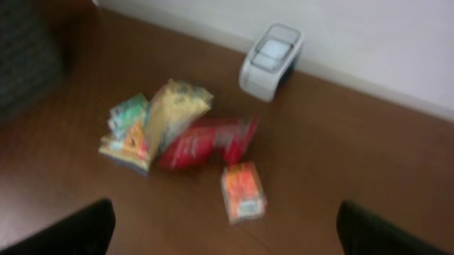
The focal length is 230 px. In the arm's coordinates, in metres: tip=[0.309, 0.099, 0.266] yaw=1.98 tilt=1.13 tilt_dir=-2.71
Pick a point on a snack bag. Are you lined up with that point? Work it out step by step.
Snack bag: pixel (245, 199)
Spot straight below the gripper: below the picture
Offset right in the picture ≈ 0.017 m
Offset up in the picture ≈ 0.107 m
Picture right, in the arm's axes = (cos(yaw), sin(yaw)) = (cos(1.98), sin(1.98)) = (-0.398, 0.917)
Picture up, in the arm's axes = (-sin(yaw), cos(yaw)) = (-0.917, -0.398)
Move = offset right × picture right + offset up × picture up = 0.017 × (-0.398, 0.917) + 0.107 × (-0.917, -0.398) = (-0.105, -0.027) m
Target = tip + move = (0.309, 0.099) + (-0.105, -0.027) = (0.204, 0.072) m
Length of the move = √((-0.105)² + (-0.027)²) = 0.108 m
Lined up (within 0.02 m)? 0.108 ≥ 0.02, so no
